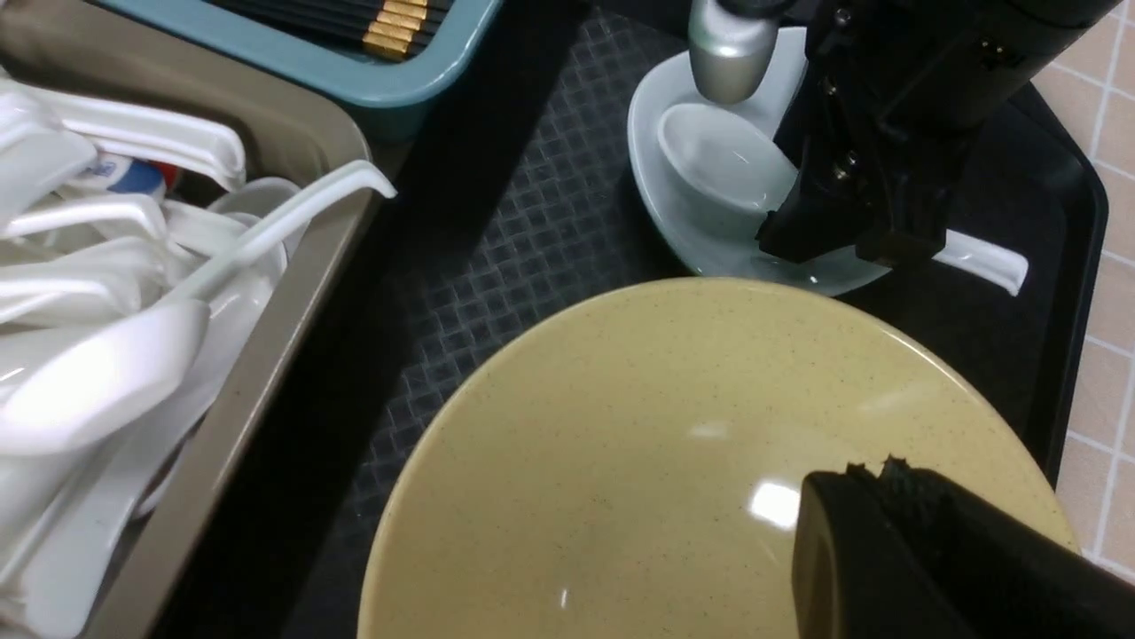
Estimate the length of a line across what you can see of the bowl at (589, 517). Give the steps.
Physical size ≈ 20.0 cm
Edge pixels: (410, 458), (1029, 458)
Apparent size = 1029 − 410 = 619 px
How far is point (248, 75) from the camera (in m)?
0.285
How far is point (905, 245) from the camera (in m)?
0.253
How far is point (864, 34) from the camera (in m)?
0.262
